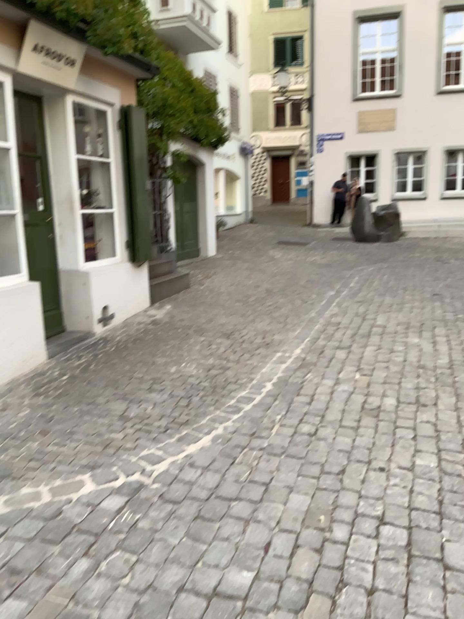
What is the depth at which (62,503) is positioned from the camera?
248 cm

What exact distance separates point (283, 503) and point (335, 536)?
1.07ft

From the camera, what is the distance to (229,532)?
2.26m

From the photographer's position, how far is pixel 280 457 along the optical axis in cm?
288

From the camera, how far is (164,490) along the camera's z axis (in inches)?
101

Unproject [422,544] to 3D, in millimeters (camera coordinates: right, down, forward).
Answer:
(783, 974, 2143)

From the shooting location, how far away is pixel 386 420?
3311mm

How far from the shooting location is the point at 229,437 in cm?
312

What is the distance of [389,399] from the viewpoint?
3.66 meters

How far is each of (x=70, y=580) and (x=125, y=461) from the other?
87 cm

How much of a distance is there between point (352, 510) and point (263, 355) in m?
2.40

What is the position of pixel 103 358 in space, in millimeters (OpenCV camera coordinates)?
(-1138, 443, 4586)

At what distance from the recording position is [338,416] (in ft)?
11.2

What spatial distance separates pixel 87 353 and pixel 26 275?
0.87 metres

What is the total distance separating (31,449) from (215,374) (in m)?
1.61

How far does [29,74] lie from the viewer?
425cm

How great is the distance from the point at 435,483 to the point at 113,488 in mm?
1598

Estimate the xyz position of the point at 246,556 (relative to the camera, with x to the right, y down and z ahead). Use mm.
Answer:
(55, 1007, 2107)
